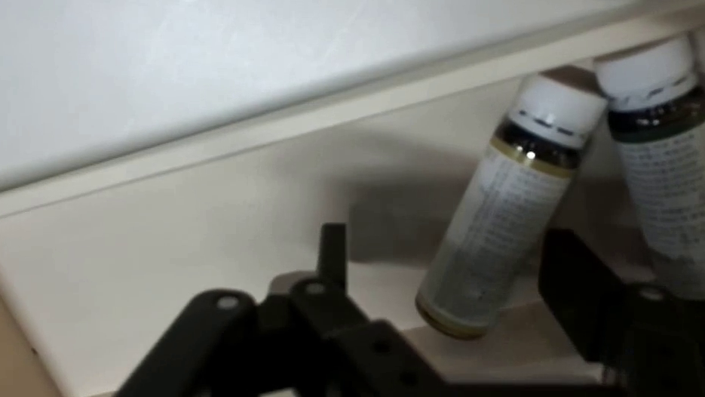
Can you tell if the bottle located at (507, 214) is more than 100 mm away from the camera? Yes.
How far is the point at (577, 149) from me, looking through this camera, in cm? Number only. 14.4
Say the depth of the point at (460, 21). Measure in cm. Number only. 15.3
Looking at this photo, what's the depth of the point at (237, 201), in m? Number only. 0.177
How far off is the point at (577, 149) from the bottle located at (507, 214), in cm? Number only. 2.5
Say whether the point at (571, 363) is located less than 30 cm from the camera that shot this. Yes.
